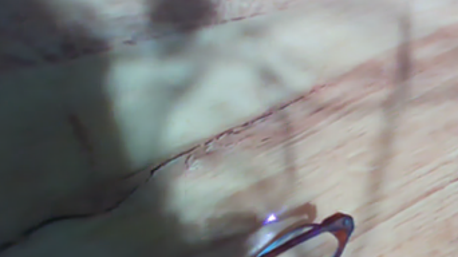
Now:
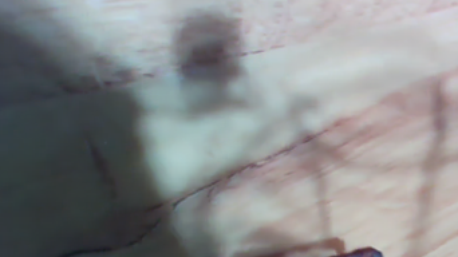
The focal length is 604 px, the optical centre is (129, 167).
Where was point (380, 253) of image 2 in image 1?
[351, 217]
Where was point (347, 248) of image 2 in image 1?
[318, 211]
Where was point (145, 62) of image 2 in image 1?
[124, 29]
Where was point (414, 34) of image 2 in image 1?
[392, 0]
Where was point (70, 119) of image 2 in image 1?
[49, 88]
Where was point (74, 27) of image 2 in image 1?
out of view
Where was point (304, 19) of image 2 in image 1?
out of view
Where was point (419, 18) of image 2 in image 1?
out of view
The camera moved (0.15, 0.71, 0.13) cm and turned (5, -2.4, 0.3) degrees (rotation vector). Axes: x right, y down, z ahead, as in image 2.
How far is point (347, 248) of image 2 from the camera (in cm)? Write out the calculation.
In image 1: (318, 211)
Lens distortion: small
Without the rotation = (318, 211) rotated by (-5, 2.4, -0.3) degrees = (349, 264)
Disparity in y = 264 - 248 = 16 px
Pixels from centre = 264 - 167 = 97 px
Depth = (focal length × move down - pixels from centre × move ahead) / disparity = (604 × 0.71 - 97 × 0.13) / 16 = (428.84 - 12.61) / 16 = 416.23 / 16 = 26.0 cm
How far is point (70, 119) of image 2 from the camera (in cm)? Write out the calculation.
In image 1: (49, 88)
Lens distortion: small
Without the rotation = (49, 88) rotated by (-5, 2.4, -0.3) degrees = (75, 142)
Disparity in y = 142 - 119 = 23 px
Pixels from centre = 142 - 167 = -25 px
Depth = (focal length × move down - pixels from centre × move ahead) / disparity = (604 × 0.71 - (-25) × 0.13) / 23 = (428.84 - (-3.25)) / 23 = 432.09 / 23 = 18.8 cm
